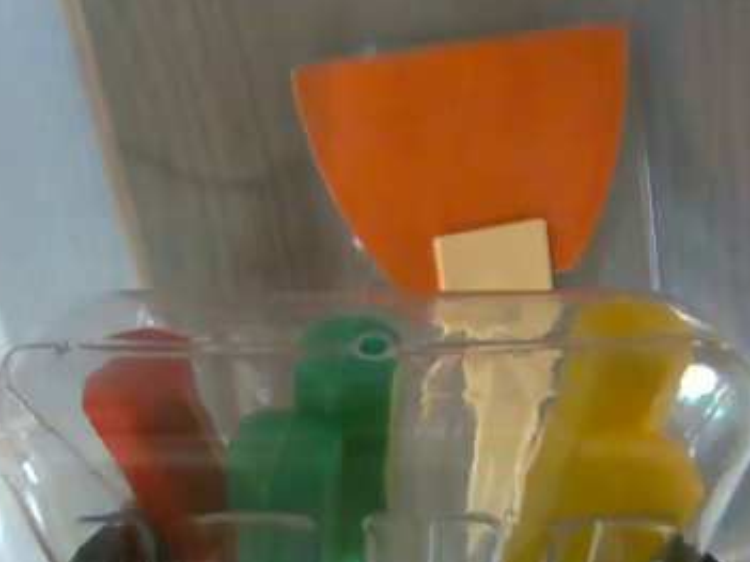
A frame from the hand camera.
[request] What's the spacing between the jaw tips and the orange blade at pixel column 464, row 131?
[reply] 5.4 in, roughly.
